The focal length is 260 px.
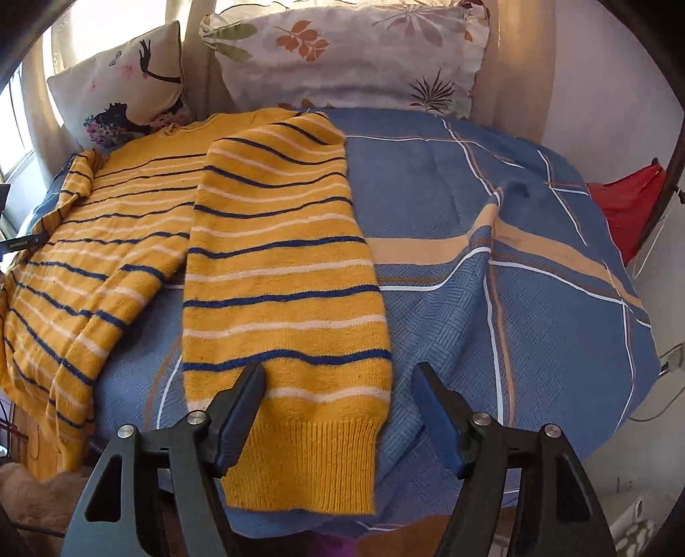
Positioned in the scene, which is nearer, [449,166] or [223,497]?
[223,497]

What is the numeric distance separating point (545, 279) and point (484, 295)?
71 millimetres

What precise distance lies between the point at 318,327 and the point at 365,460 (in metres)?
0.071

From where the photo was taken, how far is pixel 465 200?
215mm

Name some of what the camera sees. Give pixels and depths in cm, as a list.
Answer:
- bedspread (514, 266): 16.8 cm

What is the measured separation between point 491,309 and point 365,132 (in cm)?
28.0

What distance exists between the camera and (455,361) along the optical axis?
120mm

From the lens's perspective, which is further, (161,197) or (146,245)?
(161,197)

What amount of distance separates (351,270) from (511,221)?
0.164 metres

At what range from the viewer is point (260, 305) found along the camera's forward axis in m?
0.146

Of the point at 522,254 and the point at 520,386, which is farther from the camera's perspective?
the point at 522,254

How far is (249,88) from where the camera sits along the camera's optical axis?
35.1cm

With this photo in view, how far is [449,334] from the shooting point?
0.410 ft

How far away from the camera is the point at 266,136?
22.0 centimetres

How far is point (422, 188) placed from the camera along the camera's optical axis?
0.225 m

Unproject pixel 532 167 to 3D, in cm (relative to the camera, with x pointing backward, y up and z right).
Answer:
(-27.4, 18.5, 28.4)

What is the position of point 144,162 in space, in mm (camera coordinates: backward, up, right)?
(-286, 203, -299)

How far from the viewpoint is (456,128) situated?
31.6cm
